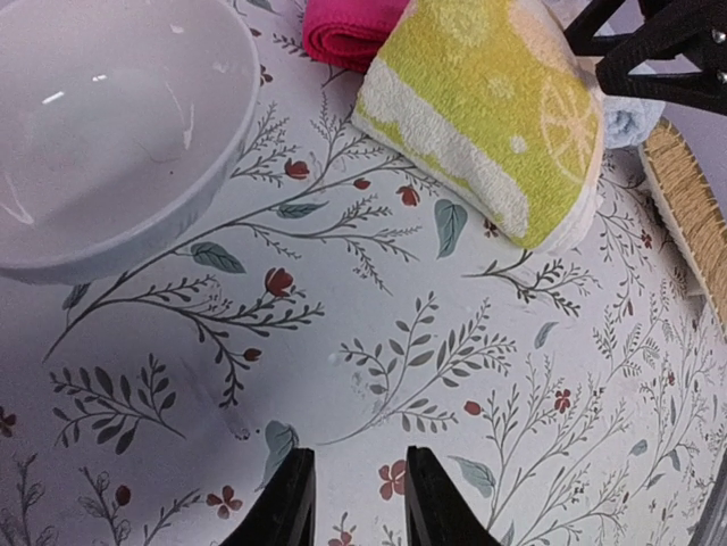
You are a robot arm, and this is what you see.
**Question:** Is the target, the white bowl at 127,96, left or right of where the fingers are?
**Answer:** left

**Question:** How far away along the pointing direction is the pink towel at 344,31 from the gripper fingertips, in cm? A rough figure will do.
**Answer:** 15 cm along the approach axis.

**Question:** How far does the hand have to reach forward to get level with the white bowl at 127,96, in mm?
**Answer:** 79 mm.

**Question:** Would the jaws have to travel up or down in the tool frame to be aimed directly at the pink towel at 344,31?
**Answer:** Go up.

